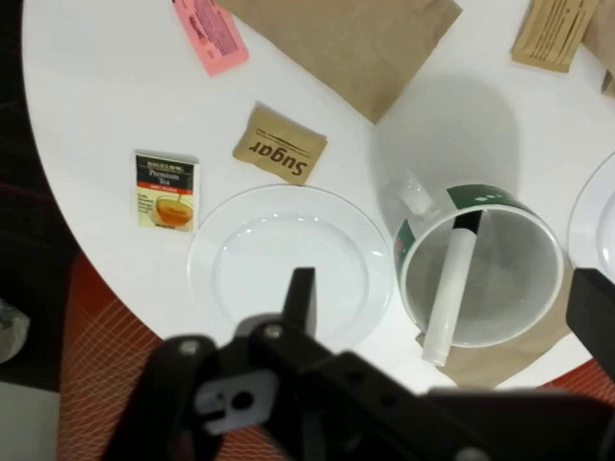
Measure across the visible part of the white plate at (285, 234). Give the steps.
Real size ≈ 18.0 cm
Opposite edges: (194, 237), (390, 284)
Size in pixels = sqrt((390 - 194)^2 + (284 - 237)^2) = 202 px
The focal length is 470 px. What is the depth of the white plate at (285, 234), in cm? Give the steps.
Depth = focal length * real size / size in pixels = 470 * 18.0 / 202 = 41.9 cm
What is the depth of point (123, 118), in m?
0.366
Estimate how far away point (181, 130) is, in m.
0.370
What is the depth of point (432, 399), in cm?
9.1
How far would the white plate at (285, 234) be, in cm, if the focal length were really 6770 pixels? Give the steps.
Depth = focal length * real size / size in pixels = 6770 * 18.0 / 202 = 603.3 cm
